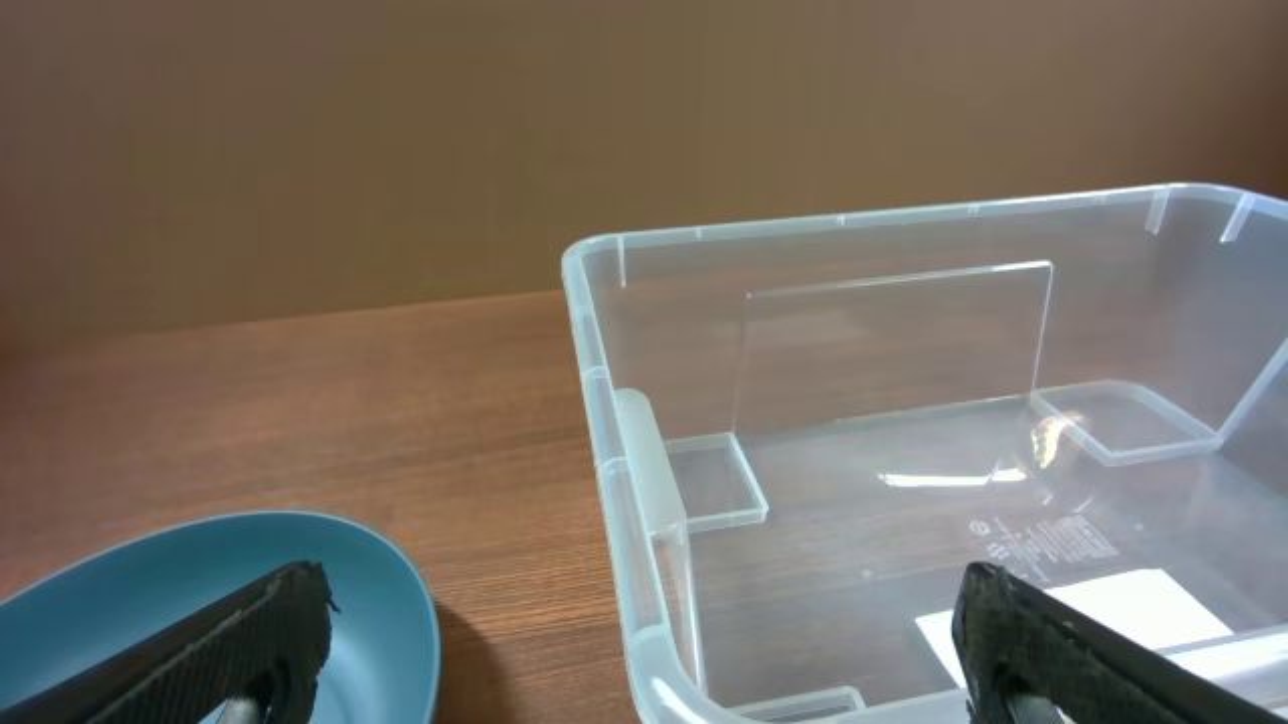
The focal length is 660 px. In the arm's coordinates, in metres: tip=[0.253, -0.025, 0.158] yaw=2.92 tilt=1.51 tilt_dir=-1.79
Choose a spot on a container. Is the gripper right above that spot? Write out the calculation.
Container: pixel (914, 391)
Going straight down, the gripper lands: below the image
Offset right in the image ≈ 0.163 m
Offset up in the image ≈ 0.284 m
Image right, in the arm's axes = (cos(yaw), sin(yaw)) = (cos(2.92), sin(2.92)) = (-0.976, 0.220)
Image up, in the arm's axes = (-sin(yaw), cos(yaw)) = (-0.220, -0.976)
Move = offset right · image right + offset up · image up = 0.163 · (-0.976, 0.220) + 0.284 · (-0.220, -0.976) = (-0.222, -0.241) m
Target = tip + move = (0.253, -0.025) + (-0.222, -0.241) = (0.031, -0.266) m
Distance to move = √((-0.222)² + (-0.241)²) = 0.328 m
Lined up (within 0.02 m)? 0.328 ≥ 0.02, so no
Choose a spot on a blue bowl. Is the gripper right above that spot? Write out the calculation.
Blue bowl: pixel (131, 590)
Going straight down, the gripper lands: below the image
Offset right in the image ≈ -0.230 m
Offset up in the image ≈ 0.128 m
Image right, in the arm's axes = (cos(yaw), sin(yaw)) = (cos(2.92), sin(2.92)) = (-0.976, 0.220)
Image up, in the arm's axes = (-sin(yaw), cos(yaw)) = (-0.220, -0.976)
Move = offset right · image right + offset up · image up = -0.230 · (-0.976, 0.220) + 0.128 · (-0.220, -0.976) = (0.196, -0.176) m
Target = tip + move = (0.253, -0.025) + (0.196, -0.176) = (0.449, -0.201) m
Distance to move = √(0.196² + (-0.176)²) = 0.263 m
Lined up (within 0.02 m)? 0.263 ≥ 0.02, so no
